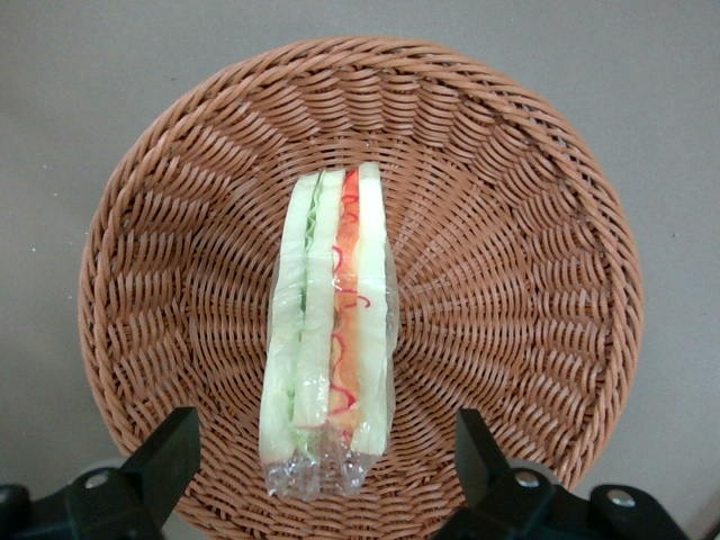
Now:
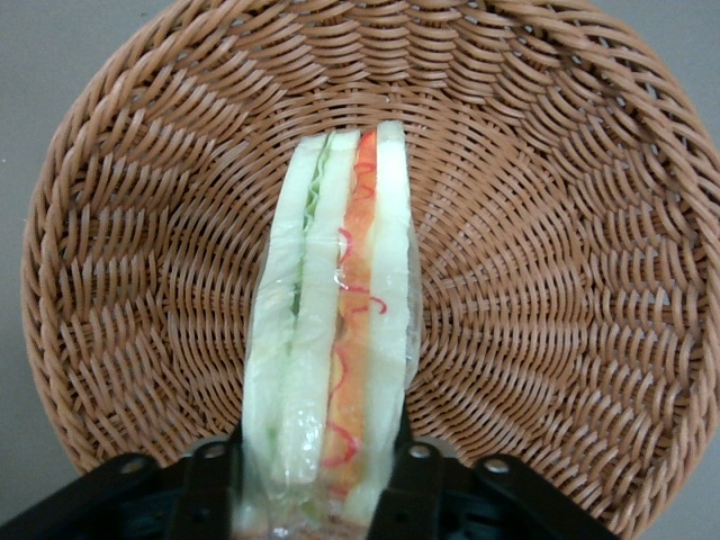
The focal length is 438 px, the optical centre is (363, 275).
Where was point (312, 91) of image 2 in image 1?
[308, 138]
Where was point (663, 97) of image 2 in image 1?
[570, 146]
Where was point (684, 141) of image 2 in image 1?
[588, 178]
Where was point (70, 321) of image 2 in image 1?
[115, 323]
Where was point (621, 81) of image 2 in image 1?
[538, 135]
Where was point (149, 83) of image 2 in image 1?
[184, 138]
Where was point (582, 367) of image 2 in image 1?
[531, 356]
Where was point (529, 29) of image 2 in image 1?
[470, 96]
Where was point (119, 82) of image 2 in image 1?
[163, 138]
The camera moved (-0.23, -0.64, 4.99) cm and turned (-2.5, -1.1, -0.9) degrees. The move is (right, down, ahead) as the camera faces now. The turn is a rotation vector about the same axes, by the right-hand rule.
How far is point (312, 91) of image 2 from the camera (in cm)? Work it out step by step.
Same point in image 1: (308, 138)
Lens distortion: small
Corrected for the turn = (308, 138) rotated by (2.5, 1.1, 0.9) degrees = (318, 116)
Shift in y = 116 - 91 = 25 px
Pixels from centre = 116 - 275 = -159 px
Depth = (focal length * move down - pixels from centre * move ahead) / shift = (438 * (-0.64) - (-159) * 4.99) / 25 = (-280.32 - (-793.41)) / 25 = 513.09 / 25 = 20.5 cm
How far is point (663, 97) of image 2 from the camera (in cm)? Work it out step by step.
Same point in image 1: (570, 146)
Lens distortion: small
Corrected for the turn = (570, 146) rotated by (2.5, 1.1, 0.9) degrees = (586, 127)
Shift in x = 586 - 663 = -77 px
Pixels from centre = 586 - 363 = 223 px
Depth = (focal length * move right - pixels from centre * move ahead) / shift = (438 * (-0.23) - 223 * 4.99) / (-77) = (-100.74 - 1112.77) / (-77) = -1213.51 / (-77) = 15.8 cm
